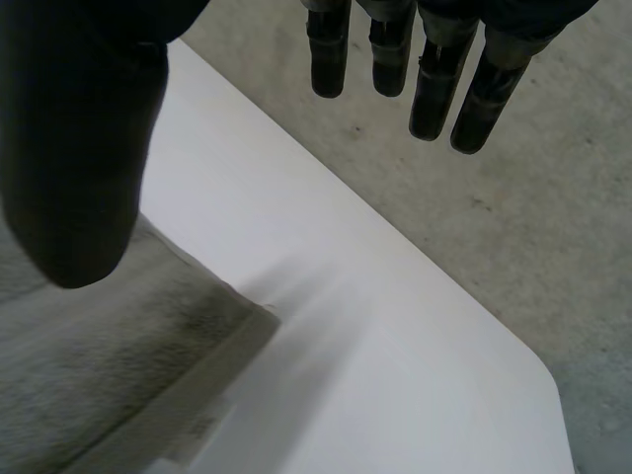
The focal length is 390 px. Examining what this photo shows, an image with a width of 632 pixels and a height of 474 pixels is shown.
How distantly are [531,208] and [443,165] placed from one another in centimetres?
12.7

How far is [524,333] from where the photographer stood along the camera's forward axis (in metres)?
0.553

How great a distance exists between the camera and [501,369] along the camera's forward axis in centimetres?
45.9

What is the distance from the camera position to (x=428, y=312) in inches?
18.07

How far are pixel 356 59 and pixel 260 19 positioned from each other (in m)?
0.178

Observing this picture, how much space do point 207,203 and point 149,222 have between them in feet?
0.229

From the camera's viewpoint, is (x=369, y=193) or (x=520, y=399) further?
(x=369, y=193)

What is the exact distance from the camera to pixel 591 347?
20.47 inches

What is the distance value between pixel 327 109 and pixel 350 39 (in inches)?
4.00

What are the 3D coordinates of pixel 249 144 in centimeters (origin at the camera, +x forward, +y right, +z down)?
(51.5, -8.4, -11.8)

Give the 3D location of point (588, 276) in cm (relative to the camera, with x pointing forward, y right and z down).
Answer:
(50.1, 35.8, 5.5)

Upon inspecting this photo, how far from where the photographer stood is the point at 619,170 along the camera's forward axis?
45.8cm

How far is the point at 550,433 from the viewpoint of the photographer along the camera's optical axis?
41.8 centimetres

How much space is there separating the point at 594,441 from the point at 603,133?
428 millimetres

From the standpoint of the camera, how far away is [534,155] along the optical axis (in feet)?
1.619

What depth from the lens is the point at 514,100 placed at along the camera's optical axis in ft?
1.601

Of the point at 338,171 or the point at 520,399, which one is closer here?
the point at 520,399

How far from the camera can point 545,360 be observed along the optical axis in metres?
0.549

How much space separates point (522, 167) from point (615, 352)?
273 millimetres

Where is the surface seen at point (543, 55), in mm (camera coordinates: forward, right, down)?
(463, 278, -214)
